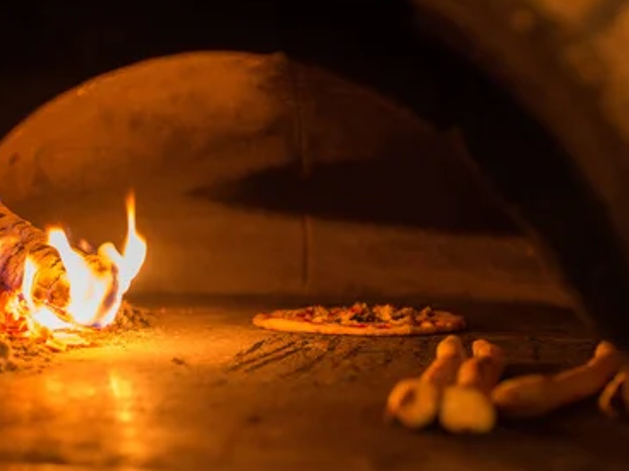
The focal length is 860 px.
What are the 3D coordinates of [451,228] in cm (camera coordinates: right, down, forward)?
(46, -2, 296)

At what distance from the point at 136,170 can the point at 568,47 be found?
6.75 ft

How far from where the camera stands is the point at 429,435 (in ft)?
4.12

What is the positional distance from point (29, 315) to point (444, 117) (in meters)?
1.19

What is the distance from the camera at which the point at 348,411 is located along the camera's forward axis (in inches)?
54.7

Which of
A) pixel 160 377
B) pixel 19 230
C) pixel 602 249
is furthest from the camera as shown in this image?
pixel 19 230

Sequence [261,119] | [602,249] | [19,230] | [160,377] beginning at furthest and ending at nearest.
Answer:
[261,119] → [19,230] → [160,377] → [602,249]

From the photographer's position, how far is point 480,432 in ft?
4.15

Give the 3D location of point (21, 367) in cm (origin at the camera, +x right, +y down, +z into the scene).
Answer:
(-60, 27, 172)

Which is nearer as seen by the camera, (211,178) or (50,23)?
(50,23)

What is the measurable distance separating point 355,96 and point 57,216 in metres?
1.11

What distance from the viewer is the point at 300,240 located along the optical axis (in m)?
2.99

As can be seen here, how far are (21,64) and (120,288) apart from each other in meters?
0.94

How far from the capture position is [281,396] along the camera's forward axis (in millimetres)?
1496

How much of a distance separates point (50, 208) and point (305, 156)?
90cm

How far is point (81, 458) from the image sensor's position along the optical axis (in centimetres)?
109

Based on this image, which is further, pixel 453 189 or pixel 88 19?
pixel 453 189

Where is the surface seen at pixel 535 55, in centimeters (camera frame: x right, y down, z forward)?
(26, -21, 105)

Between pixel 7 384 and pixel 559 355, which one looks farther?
pixel 559 355

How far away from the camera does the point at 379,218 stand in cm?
296

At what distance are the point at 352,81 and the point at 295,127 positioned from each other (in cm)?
119

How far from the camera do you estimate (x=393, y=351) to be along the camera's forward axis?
1.98 metres

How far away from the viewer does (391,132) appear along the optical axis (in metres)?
2.70
